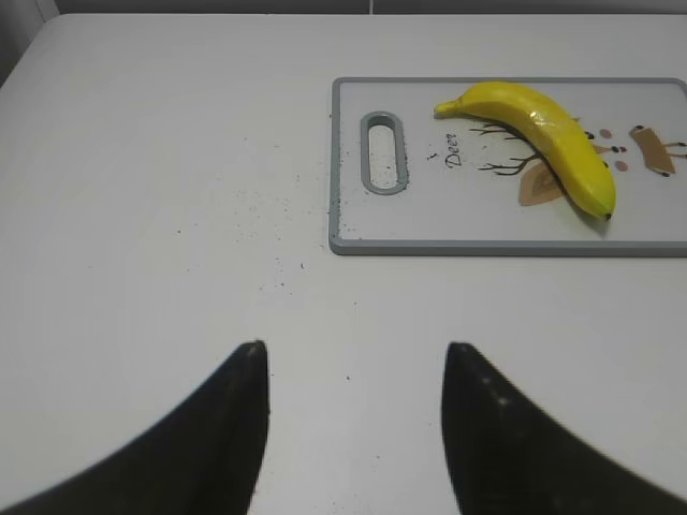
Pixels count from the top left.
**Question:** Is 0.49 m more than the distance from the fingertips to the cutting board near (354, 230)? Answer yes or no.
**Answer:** yes

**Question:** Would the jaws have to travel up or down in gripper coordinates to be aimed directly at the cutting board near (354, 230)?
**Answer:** down

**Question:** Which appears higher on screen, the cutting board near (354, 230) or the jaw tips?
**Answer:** the cutting board near (354, 230)

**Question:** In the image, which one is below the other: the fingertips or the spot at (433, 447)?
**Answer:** the spot at (433, 447)

